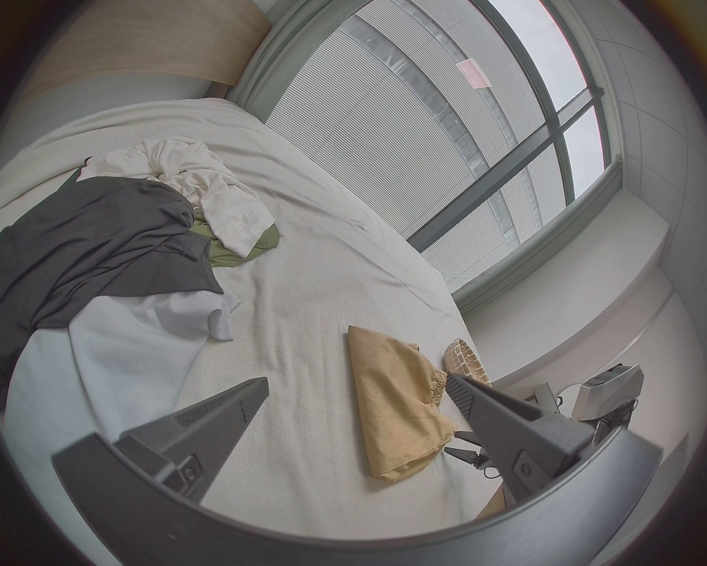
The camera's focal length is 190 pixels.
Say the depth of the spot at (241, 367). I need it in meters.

Maybe 0.190 m.

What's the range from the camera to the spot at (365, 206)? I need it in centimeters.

Approximately 105.7 cm.

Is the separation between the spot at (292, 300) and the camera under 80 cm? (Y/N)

Y

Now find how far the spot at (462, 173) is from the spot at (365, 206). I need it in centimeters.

I'd say 81.2 cm.

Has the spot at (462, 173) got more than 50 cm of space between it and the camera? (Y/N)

Y

